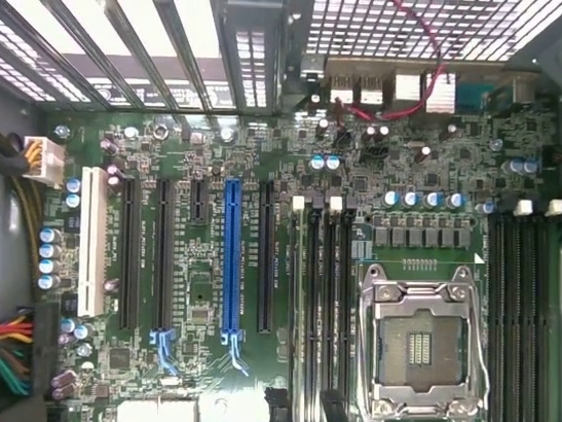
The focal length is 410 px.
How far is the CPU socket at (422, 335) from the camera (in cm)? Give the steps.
Physical span ≈ 8.5 cm
Opposite edges: (421, 417), (423, 281)
Span in the image = √((423 − 421)² + (417 − 281)²) = 136 px
Depth = focal length × physical span / span in the image = 410 × 8.5 / 136 = 25.6 cm
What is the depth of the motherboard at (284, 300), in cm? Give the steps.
Physical span ≈ 30.9 cm
Opposite edges: (61, 305), (553, 296)
Span in the image = √((553 − 61)² + (305 − 296)²) = 492 px
Depth = focal length × physical span / span in the image = 410 × 30.9 / 492 = 25.8 cm
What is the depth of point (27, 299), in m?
0.241
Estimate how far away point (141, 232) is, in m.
0.252
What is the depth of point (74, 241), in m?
0.249
